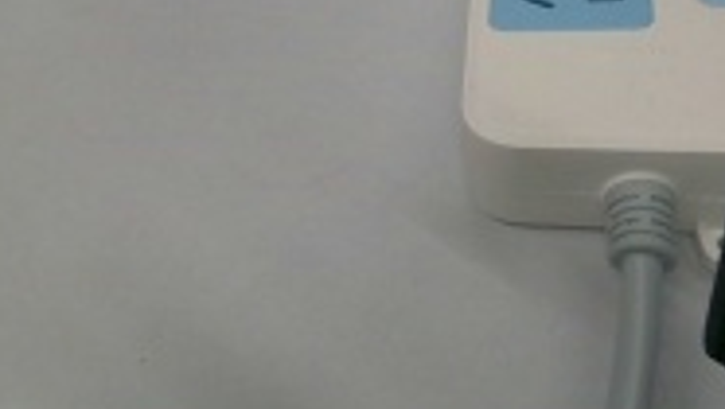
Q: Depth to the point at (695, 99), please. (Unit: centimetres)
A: 17.9 cm
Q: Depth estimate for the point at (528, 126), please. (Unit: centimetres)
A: 18.0 cm
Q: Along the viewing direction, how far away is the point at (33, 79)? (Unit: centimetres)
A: 25.6 cm
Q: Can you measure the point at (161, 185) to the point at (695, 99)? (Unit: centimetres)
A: 12.6 cm
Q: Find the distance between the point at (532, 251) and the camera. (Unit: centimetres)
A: 19.5 cm
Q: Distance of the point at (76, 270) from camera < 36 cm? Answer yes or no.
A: yes
